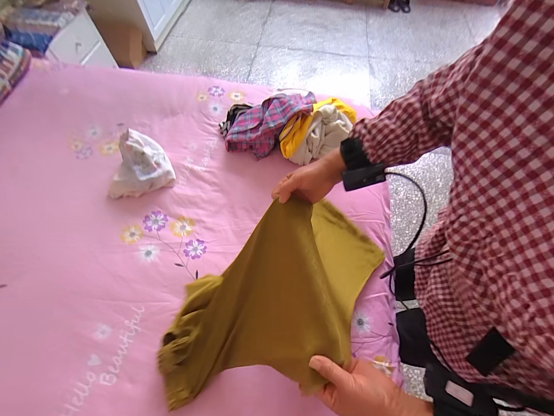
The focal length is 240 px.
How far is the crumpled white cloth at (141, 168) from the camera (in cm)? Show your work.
Opposite edges: (132, 129), (132, 196)
Real span: about 22.0 cm
Apparent span = 196 - 129 = 67 px
Distance from the camera = focal length * real span / apparent span = 240 * 22.0 / 67 = 78.8 cm
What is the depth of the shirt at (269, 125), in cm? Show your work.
Opposite edges: (226, 149), (313, 94)
Real span: about 36.4 cm
Apparent span = sqrt((313 - 226)^2 + (149 - 94)^2) = 103 px
Distance from the camera = focal length * real span / apparent span = 240 * 36.4 / 103 = 84.8 cm
